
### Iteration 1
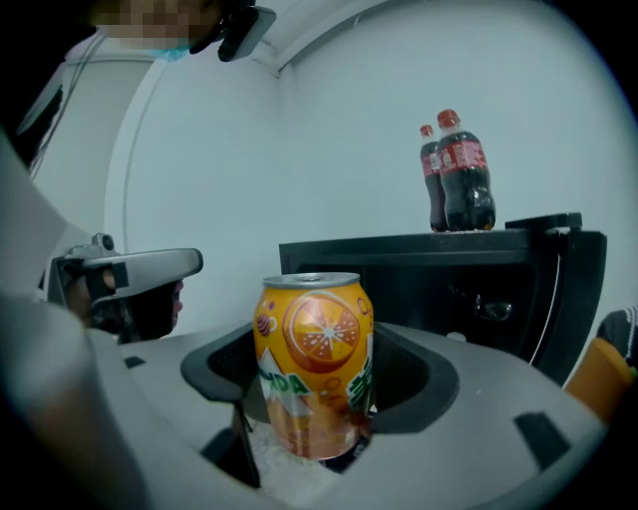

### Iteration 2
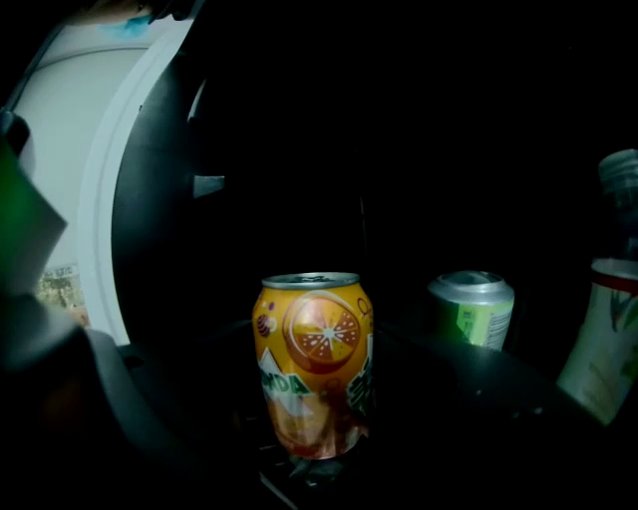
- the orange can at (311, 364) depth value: 2.1 inches
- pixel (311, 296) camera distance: 2.4 inches
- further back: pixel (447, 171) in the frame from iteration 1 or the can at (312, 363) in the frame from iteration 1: Pixel (447, 171) in the frame from iteration 1
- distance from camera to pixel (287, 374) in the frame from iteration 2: 2.2 inches
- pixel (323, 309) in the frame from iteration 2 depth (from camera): 2.3 inches
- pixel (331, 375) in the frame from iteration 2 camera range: 2.2 inches
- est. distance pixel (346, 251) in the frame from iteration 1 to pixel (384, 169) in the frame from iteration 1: 25.6 inches
